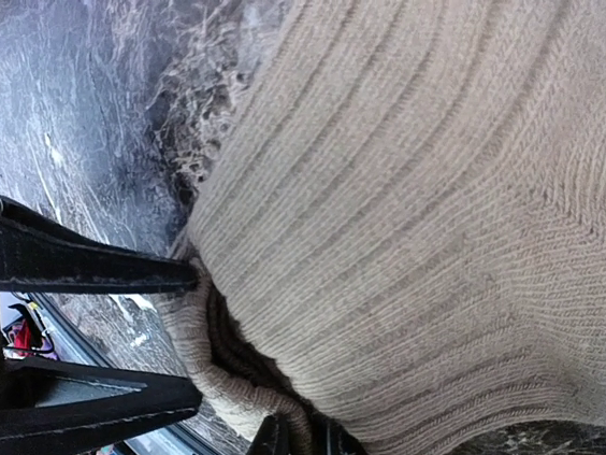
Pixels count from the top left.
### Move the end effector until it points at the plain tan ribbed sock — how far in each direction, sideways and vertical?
17mm right, 70mm up

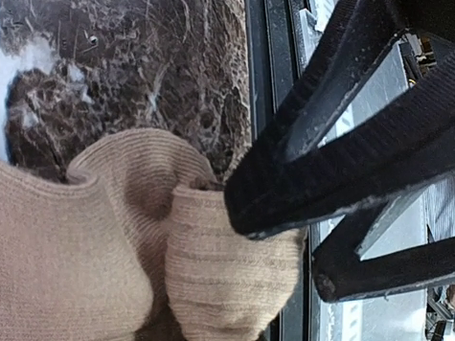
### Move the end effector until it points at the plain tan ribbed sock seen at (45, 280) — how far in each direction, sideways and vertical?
41mm left, 38mm up

